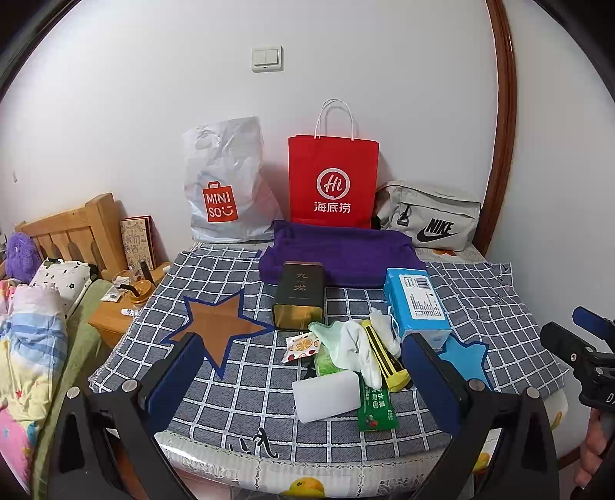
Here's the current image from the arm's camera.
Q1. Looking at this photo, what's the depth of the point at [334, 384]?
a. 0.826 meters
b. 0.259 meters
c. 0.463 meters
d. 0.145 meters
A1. b

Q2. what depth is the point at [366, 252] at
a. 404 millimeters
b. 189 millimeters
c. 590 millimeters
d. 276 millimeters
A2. c

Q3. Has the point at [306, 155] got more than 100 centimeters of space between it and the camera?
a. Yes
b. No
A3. b

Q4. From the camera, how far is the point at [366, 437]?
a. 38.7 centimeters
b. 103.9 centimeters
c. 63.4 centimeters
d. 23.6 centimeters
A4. d

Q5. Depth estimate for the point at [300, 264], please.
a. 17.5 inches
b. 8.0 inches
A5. a

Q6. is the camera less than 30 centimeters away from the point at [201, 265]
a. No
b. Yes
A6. a

